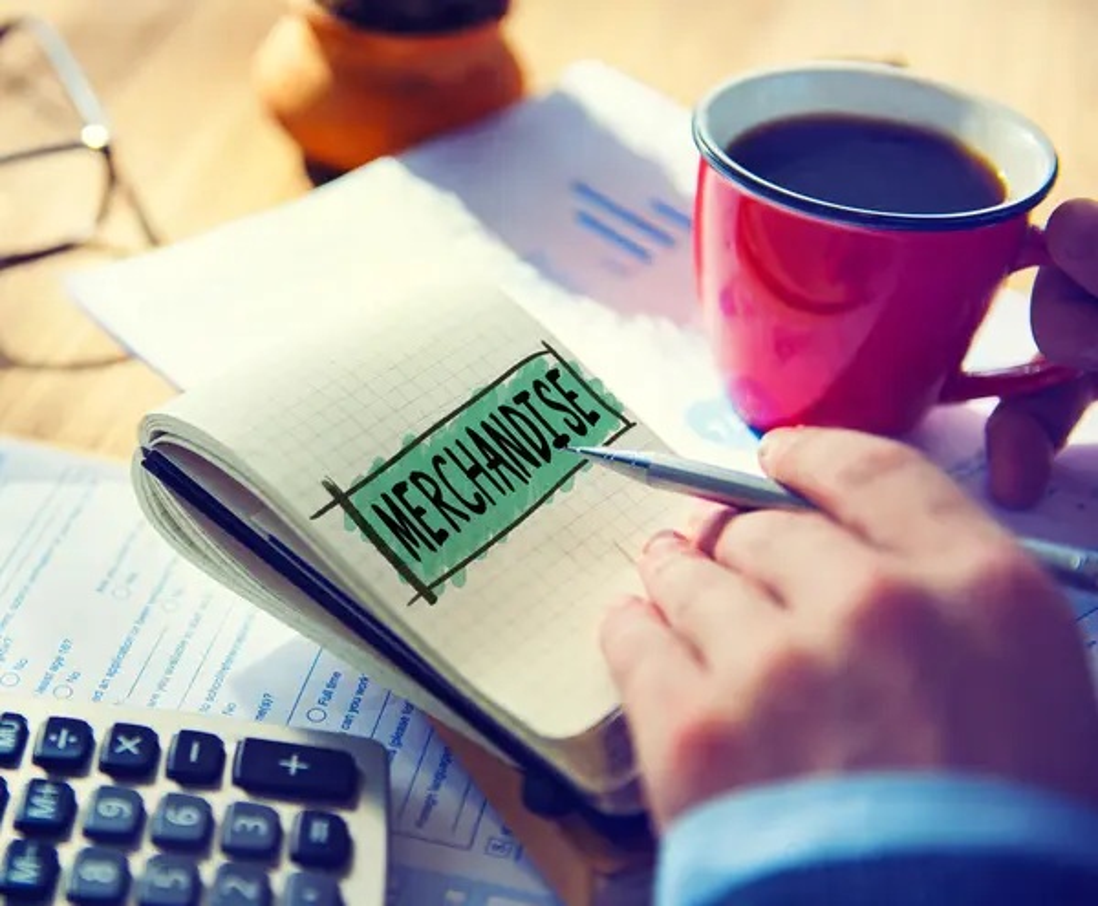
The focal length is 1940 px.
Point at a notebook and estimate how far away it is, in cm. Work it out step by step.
Pixel: (425, 515)
Edges: (238, 366), (639, 806)
Size in the image = sqrt((639 - 238)**2 + (806 - 366)**2) = 595 px
Real size ~ 12.5 cm
Depth = focal length * real size / size in the image = 1940 * 12.5 / 595 = 40.8 cm
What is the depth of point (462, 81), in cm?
59.5
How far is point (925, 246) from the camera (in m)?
0.44
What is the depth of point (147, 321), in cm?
51.2
